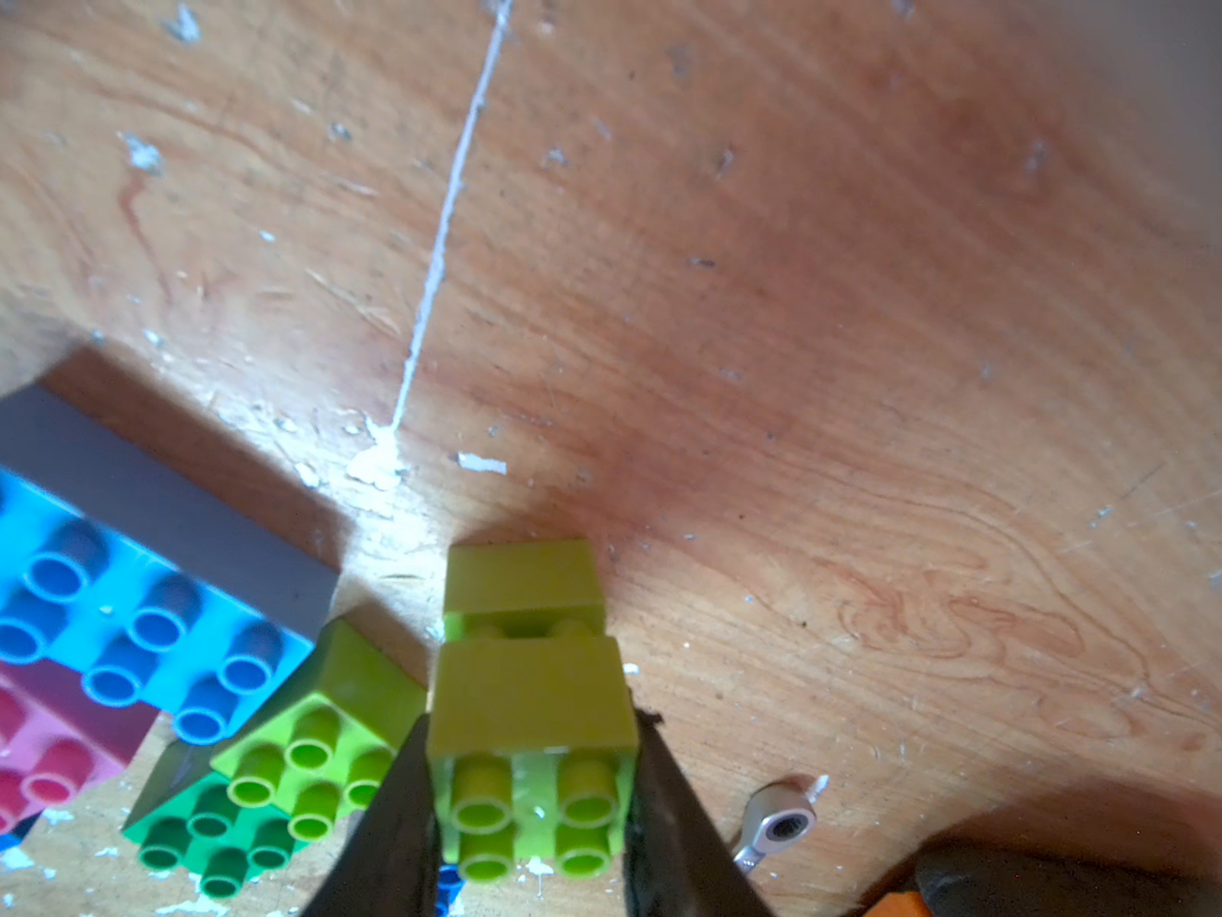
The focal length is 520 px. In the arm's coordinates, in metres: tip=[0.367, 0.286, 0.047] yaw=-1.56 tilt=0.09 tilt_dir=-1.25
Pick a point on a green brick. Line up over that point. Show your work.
Green brick: at (531, 733)
Where the gripper would land: (538, 743)
Gap right in the picture ≈ -0.002 m
Gap up in the picture ≈ 0.015 m
Picture right, in the arm's axes = (cos(yaw), sin(yaw)) = (cos(-1.56), sin(-1.56)) = (0.011, -1.000)
Picture up, in the arm's axes = (-sin(yaw), cos(yaw)) = (1.000, 0.011)
Move = gap right × picture right + gap up × picture up = -0.002 × (0.011, -1.000) + 0.015 × (1.000, 0.011) = (0.015, 0.002) m
Target = tip + move = (0.367, 0.286) + (0.015, 0.002) = (0.382, 0.288) m
Length of the move = √(0.015² + 0.002²) = 0.015 m
Lined up to begin with (within 0.02 m)? 0.015 < 0.02, so yes
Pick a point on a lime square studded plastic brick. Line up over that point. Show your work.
Lime square studded plastic brick: at (515, 587)
Where the gripper would land: (538, 743)
Gap right in the picture ≈ -0.004 m
Gap up in the picture ≈ 0.019 m
Picture right, in the arm's axes = (cos(yaw), sin(yaw)) = (cos(-1.56), sin(-1.56)) = (0.011, -1.000)
Picture up, in the arm's axes = (-sin(yaw), cos(yaw)) = (1.000, 0.011)
Move = gap right × picture right + gap up × picture up = -0.004 × (0.011, -1.000) + 0.019 × (1.000, 0.011) = (0.019, 0.004) m
Target = tip + move = (0.367, 0.286) + (0.019, 0.004) = (0.386, 0.290) m
Length of the move = √(0.019² + 0.004²) = 0.019 m
Lined up to begin with (within 0.02 m)? 0.019 < 0.02, so yes
